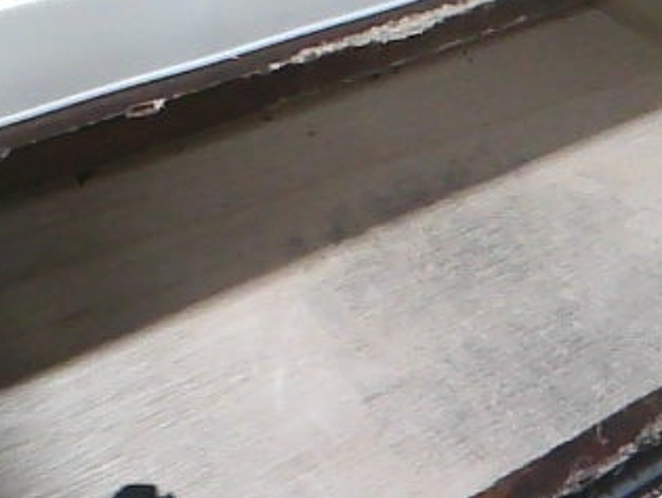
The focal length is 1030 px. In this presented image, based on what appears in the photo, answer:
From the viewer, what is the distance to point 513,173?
0.373 meters

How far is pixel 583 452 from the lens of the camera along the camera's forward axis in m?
0.192

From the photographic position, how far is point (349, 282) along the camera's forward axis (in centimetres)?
33.3

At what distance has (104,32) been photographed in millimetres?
245

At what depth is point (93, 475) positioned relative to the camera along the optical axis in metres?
0.284

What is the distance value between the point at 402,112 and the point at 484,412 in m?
0.152

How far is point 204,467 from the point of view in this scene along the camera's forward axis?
0.930 feet

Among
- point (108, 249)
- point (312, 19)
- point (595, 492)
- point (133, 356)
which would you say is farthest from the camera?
point (108, 249)

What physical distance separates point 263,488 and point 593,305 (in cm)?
11.9

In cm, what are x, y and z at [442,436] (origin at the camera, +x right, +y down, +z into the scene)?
(3.1, 5.2, 28.4)

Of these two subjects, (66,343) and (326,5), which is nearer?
(326,5)

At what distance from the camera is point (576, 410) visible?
290mm

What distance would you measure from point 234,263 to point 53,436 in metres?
0.081

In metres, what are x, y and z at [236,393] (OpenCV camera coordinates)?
(-0.027, 0.042, 0.301)

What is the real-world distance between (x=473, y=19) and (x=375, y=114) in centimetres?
11.7

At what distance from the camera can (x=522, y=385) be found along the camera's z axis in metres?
0.297

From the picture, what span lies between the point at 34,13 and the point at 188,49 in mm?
37

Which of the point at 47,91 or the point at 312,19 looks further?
the point at 312,19

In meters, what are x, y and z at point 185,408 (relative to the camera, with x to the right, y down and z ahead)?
(-0.041, 0.045, 0.299)

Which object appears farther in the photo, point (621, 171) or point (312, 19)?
point (621, 171)

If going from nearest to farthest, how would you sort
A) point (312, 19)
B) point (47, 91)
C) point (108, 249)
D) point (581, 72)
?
point (47, 91) → point (312, 19) → point (108, 249) → point (581, 72)

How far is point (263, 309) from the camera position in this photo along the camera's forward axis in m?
0.326

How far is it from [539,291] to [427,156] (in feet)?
0.262
